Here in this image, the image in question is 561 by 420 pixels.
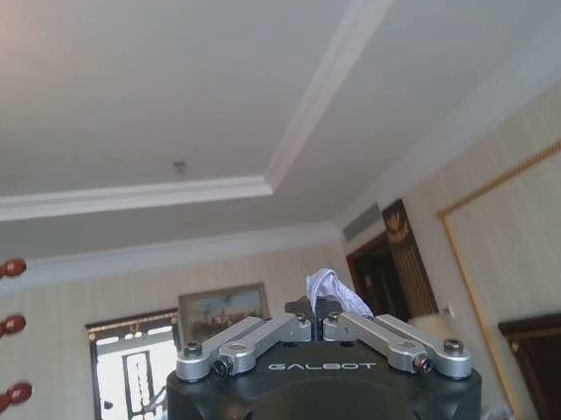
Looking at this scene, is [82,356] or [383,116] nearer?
[383,116]

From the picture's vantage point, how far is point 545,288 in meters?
2.074

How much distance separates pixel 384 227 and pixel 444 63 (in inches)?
68.48

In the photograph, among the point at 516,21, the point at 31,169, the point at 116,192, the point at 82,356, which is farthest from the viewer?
the point at 82,356

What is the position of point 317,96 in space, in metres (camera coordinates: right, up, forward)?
(0.203, 0.620, 2.139)

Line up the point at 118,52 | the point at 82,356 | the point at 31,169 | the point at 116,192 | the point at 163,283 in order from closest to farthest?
the point at 118,52, the point at 31,169, the point at 116,192, the point at 82,356, the point at 163,283

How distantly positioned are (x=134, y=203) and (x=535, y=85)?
8.400 feet

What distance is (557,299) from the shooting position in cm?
201.9

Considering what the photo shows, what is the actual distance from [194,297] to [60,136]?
6.585 feet

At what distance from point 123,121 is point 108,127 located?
9.1 cm

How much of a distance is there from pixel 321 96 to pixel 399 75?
0.415 m

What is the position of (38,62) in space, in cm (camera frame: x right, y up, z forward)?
(-95.8, 58.2, 156.2)

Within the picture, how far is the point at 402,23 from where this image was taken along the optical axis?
1.649 metres

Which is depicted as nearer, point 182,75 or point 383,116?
point 182,75

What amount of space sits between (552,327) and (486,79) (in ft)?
4.634

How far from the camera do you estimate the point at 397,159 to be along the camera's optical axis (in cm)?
308.0

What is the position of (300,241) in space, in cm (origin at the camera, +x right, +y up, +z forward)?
(21.6, -33.2, 414.2)

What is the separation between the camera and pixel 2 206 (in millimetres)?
2505

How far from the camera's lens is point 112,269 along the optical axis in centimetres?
353.0

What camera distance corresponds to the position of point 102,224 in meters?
2.940

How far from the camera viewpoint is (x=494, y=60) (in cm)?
206.0

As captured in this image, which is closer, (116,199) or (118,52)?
(118,52)

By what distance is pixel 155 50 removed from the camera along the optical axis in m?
1.633
